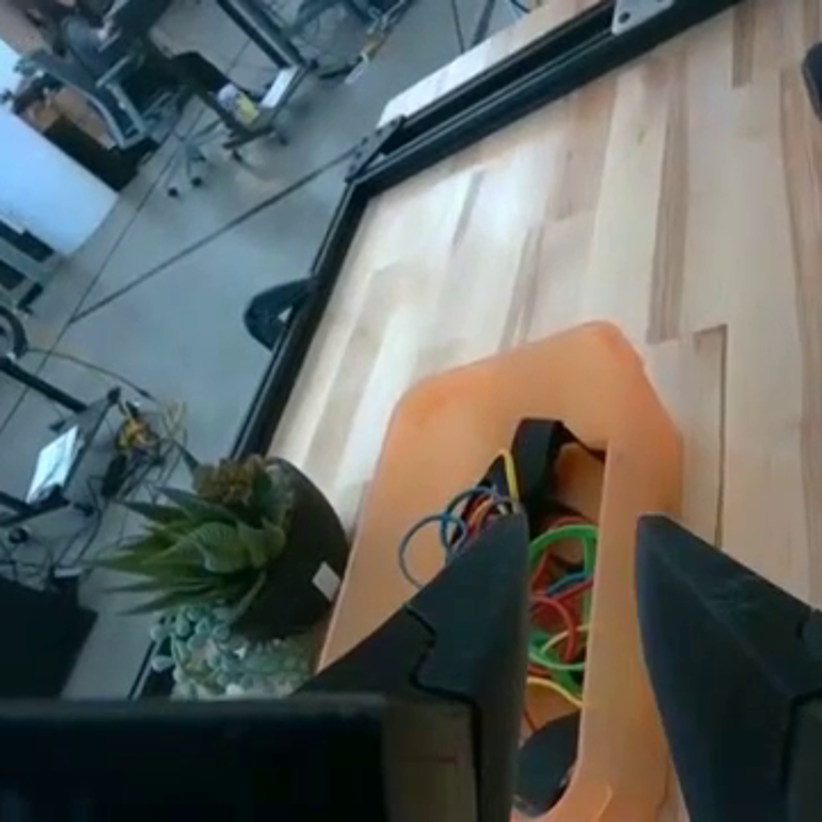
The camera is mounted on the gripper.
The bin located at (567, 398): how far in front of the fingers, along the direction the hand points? 22 cm.
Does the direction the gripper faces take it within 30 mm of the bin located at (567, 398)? No.
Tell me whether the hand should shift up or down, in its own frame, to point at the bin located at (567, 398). Down.
